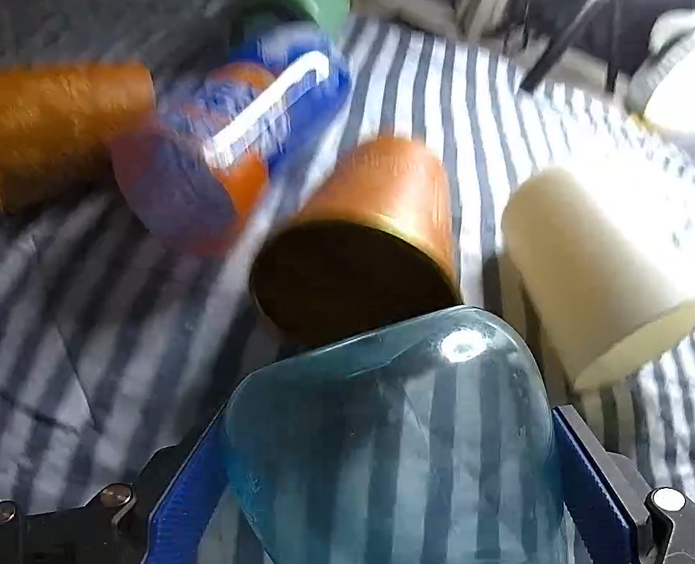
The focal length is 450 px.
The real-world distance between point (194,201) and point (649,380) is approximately 9in.
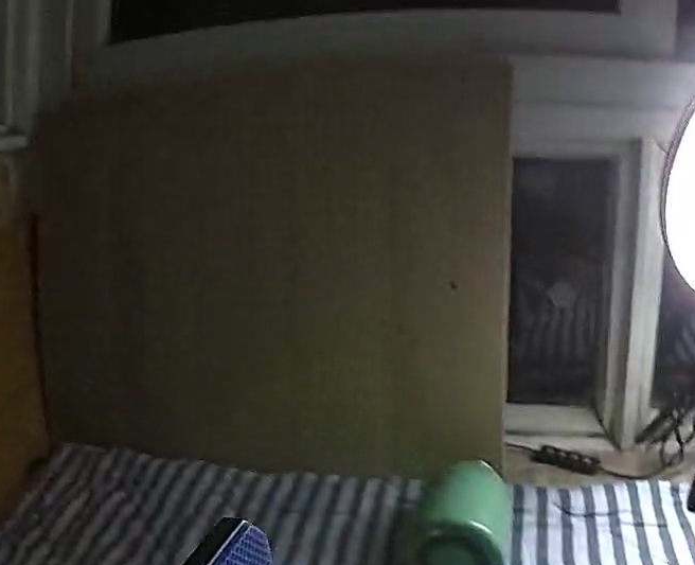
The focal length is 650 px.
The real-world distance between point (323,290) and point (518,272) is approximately 9in.
